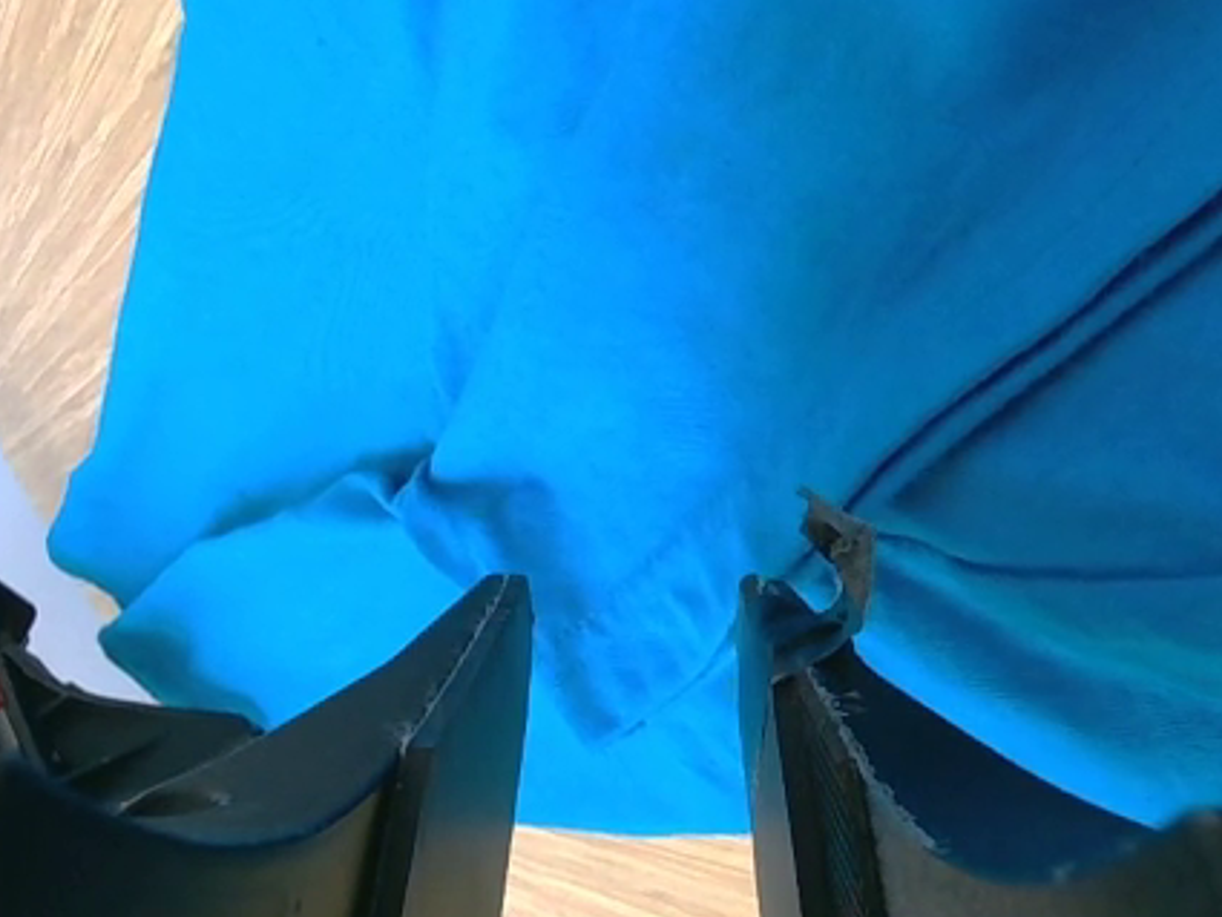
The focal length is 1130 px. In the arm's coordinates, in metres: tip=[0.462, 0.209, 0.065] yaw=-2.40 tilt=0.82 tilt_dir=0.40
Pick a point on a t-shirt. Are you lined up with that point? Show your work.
T-shirt: pixel (820, 156)
Going straight down, the gripper lands at: (787, 502)
Gap right in the image ≈ 0.000 m
Gap up in the image ≈ 0.053 m
Image right, in the arm's axes = (cos(yaw), sin(yaw)) = (cos(-2.40), sin(-2.40)) = (-0.737, -0.675)
Image up, in the arm's axes = (-sin(yaw), cos(yaw)) = (0.675, -0.737)
Move = gap right × image right + gap up × image up = 0.000 × (-0.737, -0.675) + 0.053 × (0.675, -0.737) = (0.036, -0.039) m
Goal = tip + move = (0.462, 0.209) + (0.036, -0.039) = (0.498, 0.170) m
Distance to move = √(0.036² + (-0.039)²) = 0.053 m
Lined up (within 0.02 m)? 0.053 ≥ 0.02, so no
